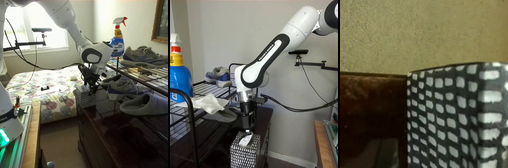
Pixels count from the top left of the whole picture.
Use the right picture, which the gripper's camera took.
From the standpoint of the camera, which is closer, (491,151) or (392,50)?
(491,151)

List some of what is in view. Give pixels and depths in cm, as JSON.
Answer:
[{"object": "tissue box", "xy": [488, 123], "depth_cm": 16.0}]

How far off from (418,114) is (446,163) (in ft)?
0.194

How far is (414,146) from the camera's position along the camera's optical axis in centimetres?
26.2

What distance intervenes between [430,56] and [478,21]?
0.196 meters

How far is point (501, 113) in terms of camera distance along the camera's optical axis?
16.2 centimetres

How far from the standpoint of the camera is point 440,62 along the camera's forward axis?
1.105 metres

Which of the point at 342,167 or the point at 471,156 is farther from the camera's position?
the point at 342,167

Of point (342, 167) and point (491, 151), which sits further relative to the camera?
point (342, 167)

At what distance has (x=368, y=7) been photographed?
3.442 feet

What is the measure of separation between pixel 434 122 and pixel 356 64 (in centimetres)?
85.0

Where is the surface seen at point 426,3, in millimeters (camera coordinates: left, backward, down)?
(-9, -1096, -243)

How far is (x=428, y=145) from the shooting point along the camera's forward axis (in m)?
0.229

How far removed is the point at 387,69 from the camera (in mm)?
1062

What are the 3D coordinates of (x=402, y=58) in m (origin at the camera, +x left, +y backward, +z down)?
(0.064, -1.074, -0.076)

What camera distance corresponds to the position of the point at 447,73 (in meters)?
0.200

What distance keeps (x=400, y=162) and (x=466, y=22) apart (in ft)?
2.965

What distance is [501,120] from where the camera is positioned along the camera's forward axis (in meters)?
0.162
